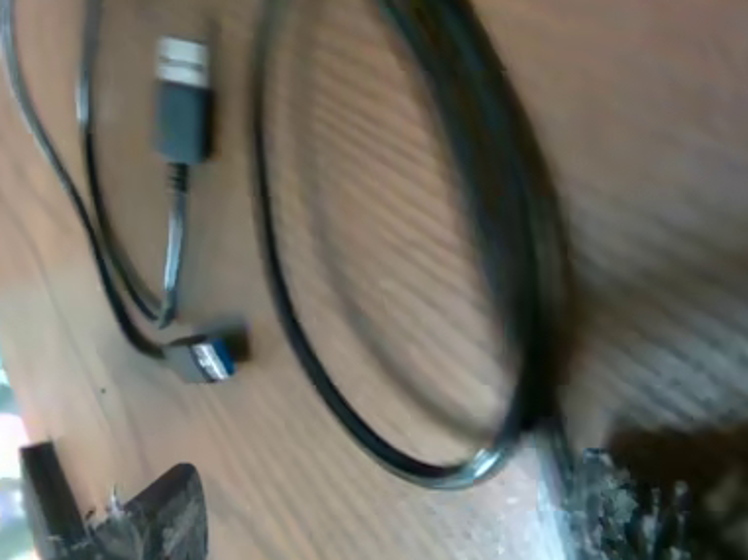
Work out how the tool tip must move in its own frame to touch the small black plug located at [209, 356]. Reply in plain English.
The hand-frame displacement from the fingertips to the small black plug located at [209, 356] is 1.9in to the left, 0.9in down and 3.5in forward.
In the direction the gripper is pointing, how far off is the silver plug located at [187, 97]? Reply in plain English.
The forward distance from the fingertips along the tool axis to the silver plug located at [187, 97] is 4.3in.
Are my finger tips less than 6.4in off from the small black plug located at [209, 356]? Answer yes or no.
Yes
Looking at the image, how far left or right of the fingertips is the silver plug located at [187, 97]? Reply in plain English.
In the left-right direction, the silver plug located at [187, 97] is displaced from the claw by 2.0in to the left.
